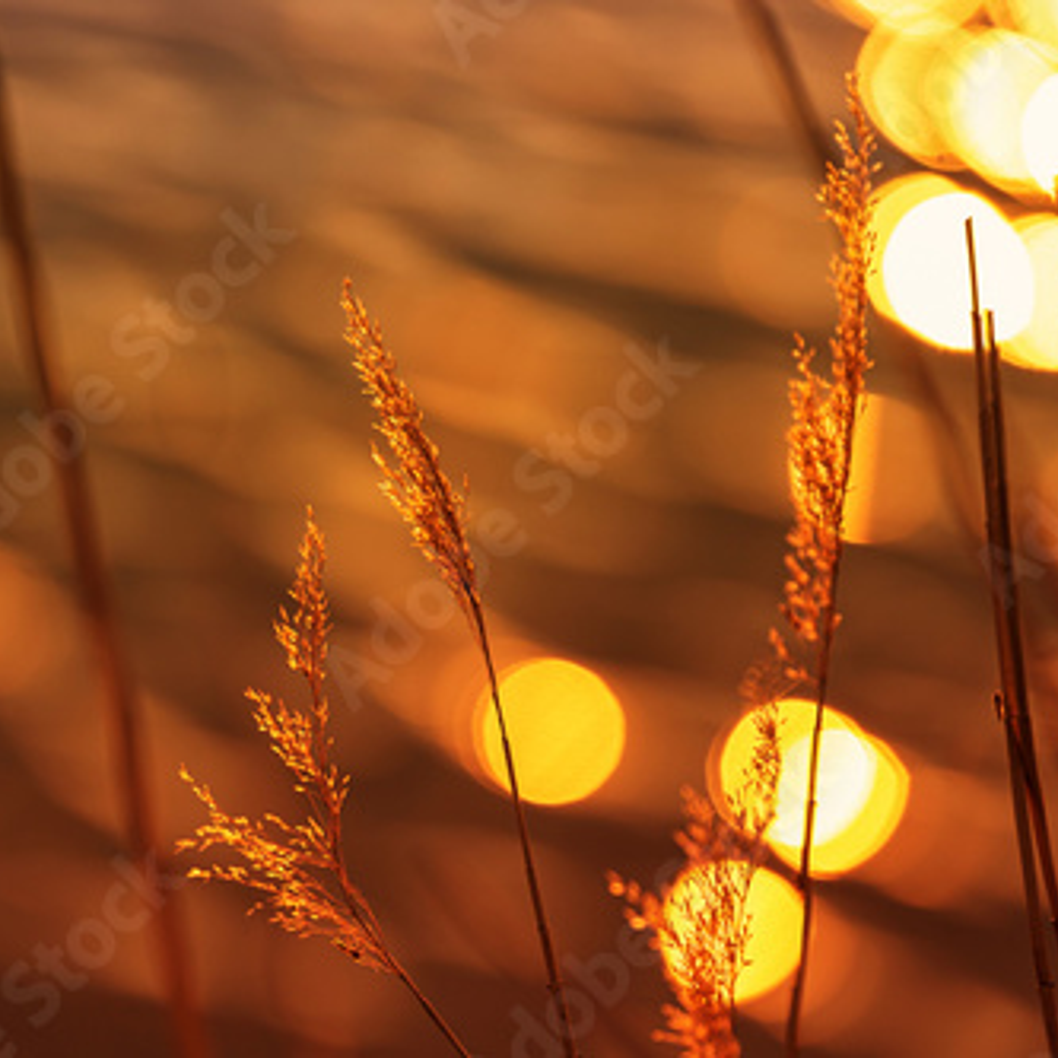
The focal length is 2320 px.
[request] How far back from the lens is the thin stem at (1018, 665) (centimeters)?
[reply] Looks like 90.3 centimeters.
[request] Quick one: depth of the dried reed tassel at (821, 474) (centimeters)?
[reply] Its depth is about 88.4 centimeters.
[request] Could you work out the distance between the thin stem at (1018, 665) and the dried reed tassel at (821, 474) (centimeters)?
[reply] roughly 10.9 centimeters
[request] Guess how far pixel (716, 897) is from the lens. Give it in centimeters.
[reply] I'd estimate 89.1 centimeters.
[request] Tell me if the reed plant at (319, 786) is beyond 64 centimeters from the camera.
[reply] yes
